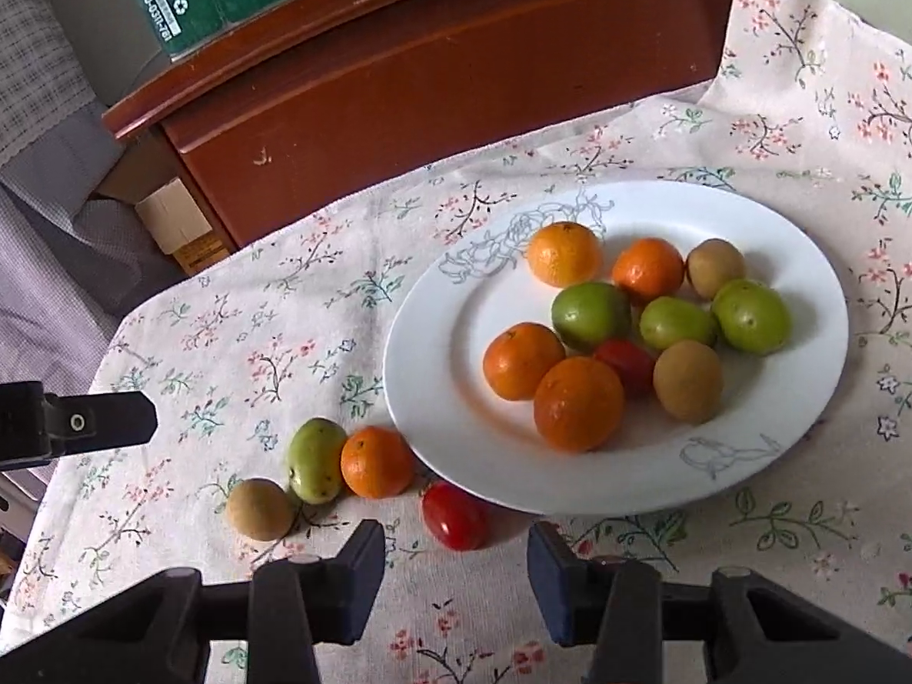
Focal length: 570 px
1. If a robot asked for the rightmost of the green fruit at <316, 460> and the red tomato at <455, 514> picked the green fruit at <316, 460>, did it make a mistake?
yes
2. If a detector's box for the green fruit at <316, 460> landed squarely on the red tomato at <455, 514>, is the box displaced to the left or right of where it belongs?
right
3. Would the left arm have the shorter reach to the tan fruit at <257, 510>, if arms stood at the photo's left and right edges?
yes
